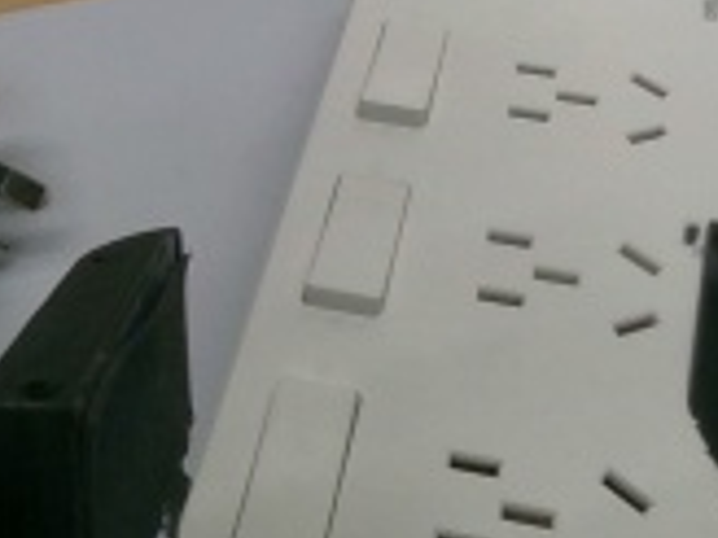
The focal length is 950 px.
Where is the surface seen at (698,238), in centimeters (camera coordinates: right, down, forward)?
(6.2, -0.6, 17.4)

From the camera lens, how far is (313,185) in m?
0.181

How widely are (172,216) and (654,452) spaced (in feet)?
0.365

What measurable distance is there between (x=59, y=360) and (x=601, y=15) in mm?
165

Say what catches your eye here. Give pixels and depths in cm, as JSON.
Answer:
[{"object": "white power strip", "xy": [510, 155], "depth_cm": 18.5}]

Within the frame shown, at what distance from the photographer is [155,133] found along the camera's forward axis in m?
0.221

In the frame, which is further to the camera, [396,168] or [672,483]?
[396,168]

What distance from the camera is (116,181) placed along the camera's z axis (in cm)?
21.3

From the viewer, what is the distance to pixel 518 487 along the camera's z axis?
5.82 inches

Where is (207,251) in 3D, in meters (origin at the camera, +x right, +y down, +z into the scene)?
(-0.032, -0.004, 0.202)

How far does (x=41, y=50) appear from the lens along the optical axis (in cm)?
23.7

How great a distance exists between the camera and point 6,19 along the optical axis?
9.57 inches

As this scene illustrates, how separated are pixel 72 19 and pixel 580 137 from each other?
13.6 centimetres

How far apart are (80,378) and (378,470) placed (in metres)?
0.083

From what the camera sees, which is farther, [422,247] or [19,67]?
[19,67]

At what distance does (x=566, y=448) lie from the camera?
15.2cm

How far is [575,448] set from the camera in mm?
152

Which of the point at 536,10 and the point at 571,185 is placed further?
the point at 536,10
